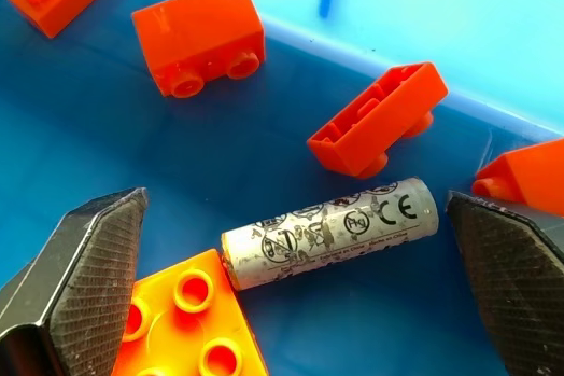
Q: The silver-grey battery is how far from the camera?
A: 9.5 centimeters from the camera.
Q: What would a ruler say the silver-grey battery is, lengthwise?
A: Approximately 4.9 centimeters.
Q: Is the breadth of the silver-grey battery smaller than 2.4 centimeters? Answer yes or no.
A: yes
